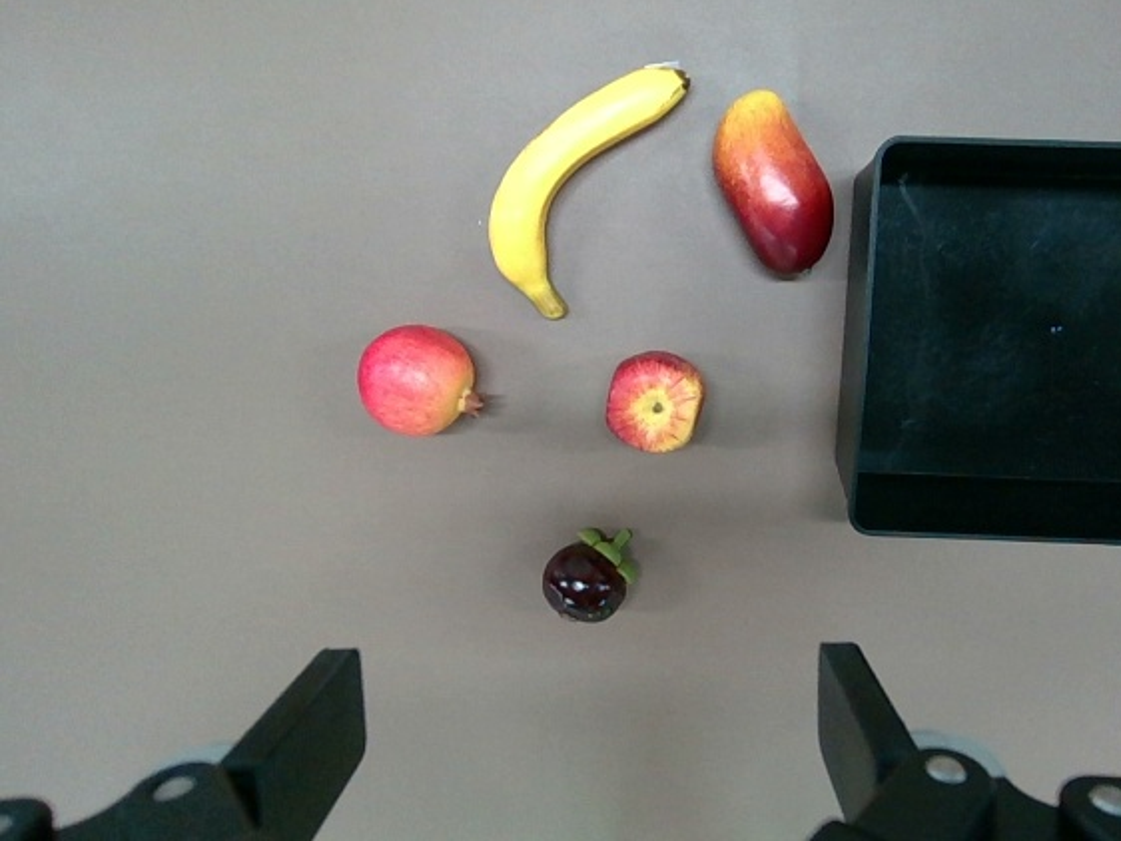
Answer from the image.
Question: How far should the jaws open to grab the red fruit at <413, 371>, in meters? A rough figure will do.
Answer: 0.08 m

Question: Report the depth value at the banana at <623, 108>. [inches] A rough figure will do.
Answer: 20 in

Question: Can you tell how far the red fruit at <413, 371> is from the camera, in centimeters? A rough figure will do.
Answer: 51 cm

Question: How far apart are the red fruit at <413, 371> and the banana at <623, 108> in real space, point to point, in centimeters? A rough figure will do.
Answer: 22 cm

